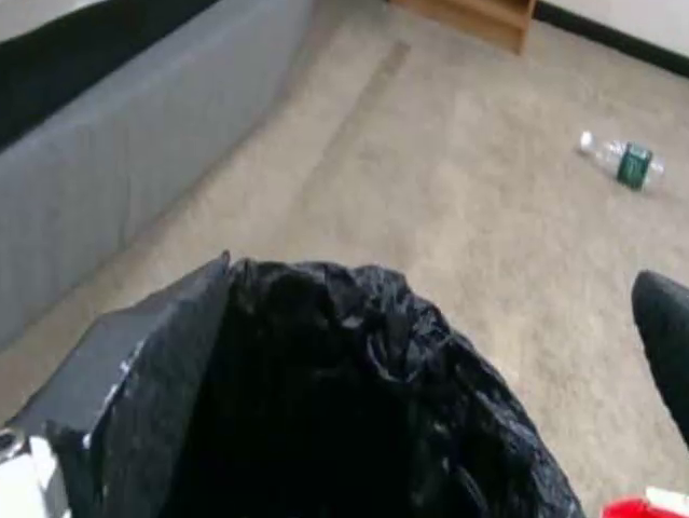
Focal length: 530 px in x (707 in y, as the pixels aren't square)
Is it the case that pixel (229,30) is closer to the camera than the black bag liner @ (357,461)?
no
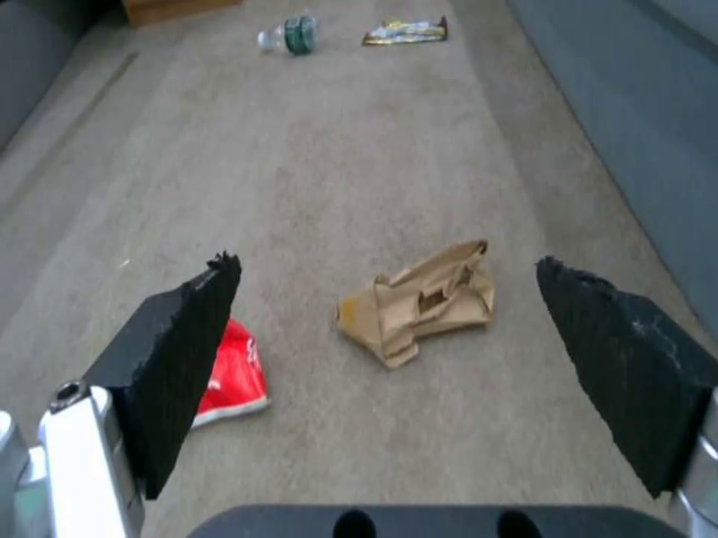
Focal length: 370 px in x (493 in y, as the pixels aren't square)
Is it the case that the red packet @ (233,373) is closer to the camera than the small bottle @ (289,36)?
yes
